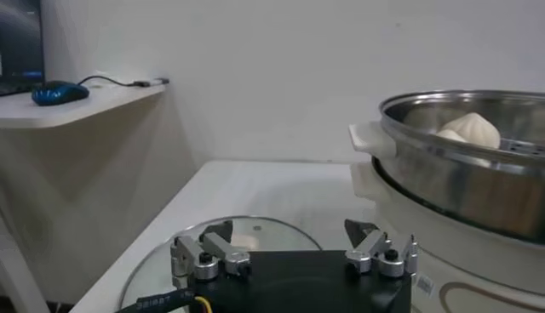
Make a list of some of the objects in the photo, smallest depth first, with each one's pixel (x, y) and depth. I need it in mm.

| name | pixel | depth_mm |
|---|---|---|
| metal steamer basket | [501, 191] | 221 |
| white electric steamer pot | [475, 214] | 238 |
| white steamed bun | [446, 133] | 369 |
| blue computer mouse | [52, 93] | 478 |
| black usb cable | [155, 82] | 677 |

